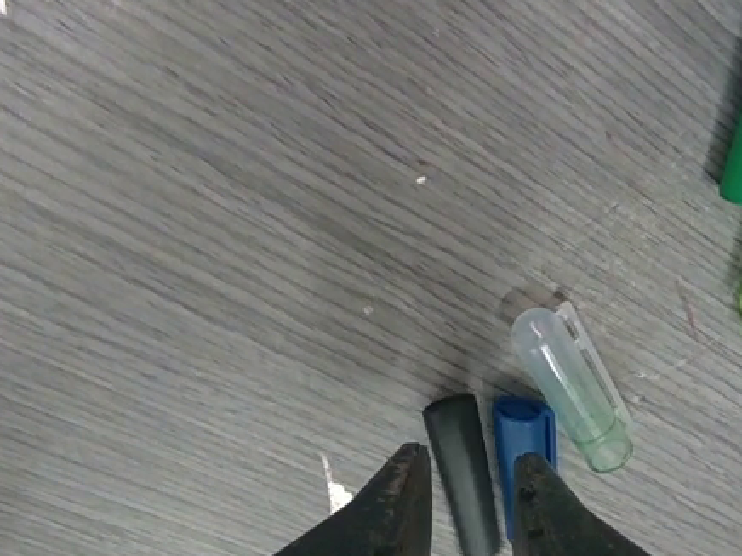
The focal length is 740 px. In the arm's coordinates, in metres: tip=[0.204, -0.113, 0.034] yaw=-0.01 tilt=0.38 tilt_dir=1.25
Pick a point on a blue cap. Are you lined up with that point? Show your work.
Blue cap: at (523, 414)
Where the gripper would land: (459, 426)
Error right in the picture: about 0.014 m
Error up in the picture: about 0.002 m
Picture right, in the arm's axes = (cos(yaw), sin(yaw)) = (cos(-0.01), sin(-0.01)) = (1.000, -0.010)
Picture up, in the arm's axes = (-sin(yaw), cos(yaw)) = (0.010, 1.000)
Move = error right * picture right + error up * picture up = 0.014 * (1.000, -0.010) + 0.002 * (0.010, 1.000) = (0.014, 0.002) m
New position = tip + move = (0.204, -0.113) + (0.014, 0.002) = (0.218, -0.111) m
Distance to move = sqrt(0.014^2 + 0.002^2) = 0.014 m
Lined up (within 0.02 m)? 0.014 < 0.02, so yes
